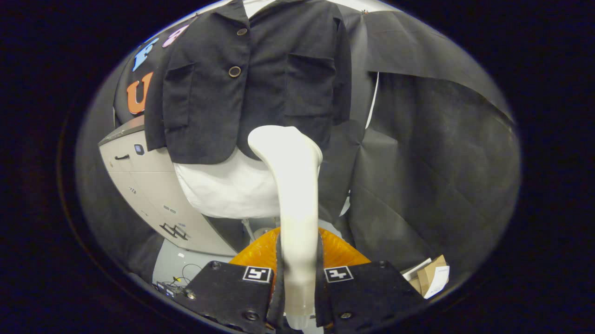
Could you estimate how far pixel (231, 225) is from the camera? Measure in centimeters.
About 65.3 cm.

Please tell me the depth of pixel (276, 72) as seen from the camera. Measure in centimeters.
Depth: 20.5 cm.

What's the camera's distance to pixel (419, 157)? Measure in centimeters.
Depth: 51.0 cm.

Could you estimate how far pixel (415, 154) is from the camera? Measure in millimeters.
Roughly 529 mm.

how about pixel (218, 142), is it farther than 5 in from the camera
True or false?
true

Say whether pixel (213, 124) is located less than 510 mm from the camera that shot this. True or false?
true

